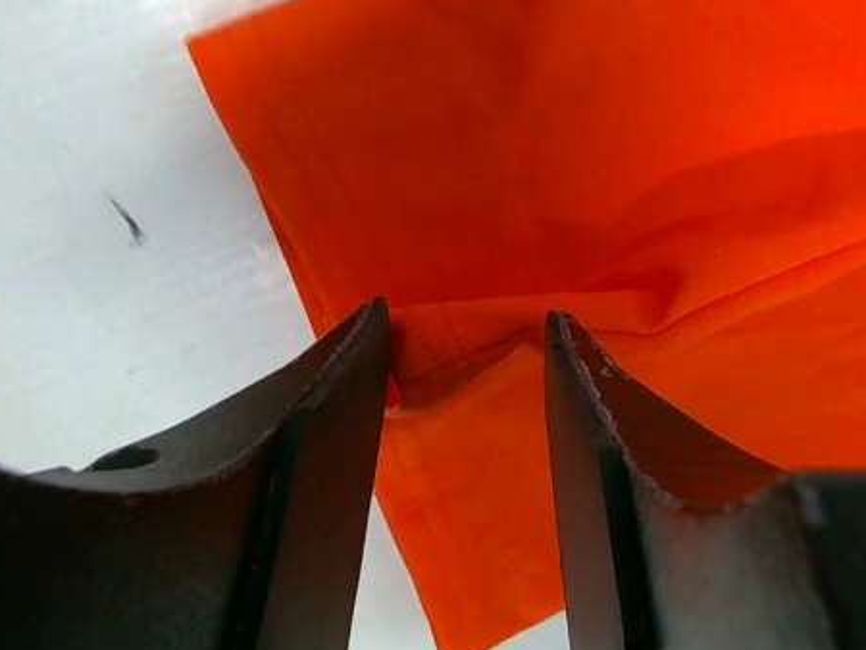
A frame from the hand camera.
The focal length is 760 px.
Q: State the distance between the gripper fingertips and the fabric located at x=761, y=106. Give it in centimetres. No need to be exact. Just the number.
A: 9
